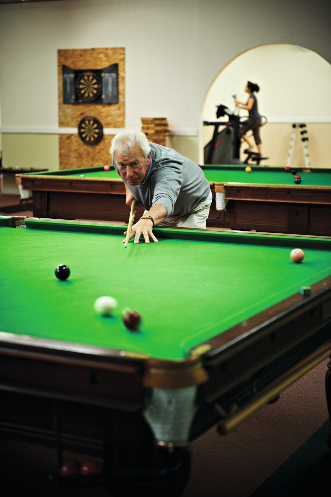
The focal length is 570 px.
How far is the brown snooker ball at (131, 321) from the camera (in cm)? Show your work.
Edge pixels: (131, 309), (131, 331)
Actual span ≈ 5.1 cm
Span in pixels = 331 - 309 = 22 px
Depth = focal length · actual span / span in pixels = 570 · 5.1 / 22 = 132.1 cm
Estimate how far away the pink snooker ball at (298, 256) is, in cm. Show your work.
Edge pixels: (297, 248), (297, 263)
Actual span ≈ 5.6 cm
Span in pixels = 263 - 248 = 15 px
Depth = focal length · actual span / span in pixels = 570 · 5.6 / 15 = 212.8 cm
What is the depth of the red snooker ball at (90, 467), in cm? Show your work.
Edge pixels: (80, 467), (102, 467)
Actual span ≈ 4.8 cm
Span in pixels = 102 - 80 = 22 px
Depth = focal length · actual span / span in pixels = 570 · 4.8 / 22 = 124.4 cm
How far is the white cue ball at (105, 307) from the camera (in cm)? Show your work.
Edge pixels: (93, 306), (117, 306)
Actual span ≈ 6.0 cm
Span in pixels = 117 - 93 = 24 px
Depth = focal length · actual span / span in pixels = 570 · 6.0 / 24 = 142.5 cm
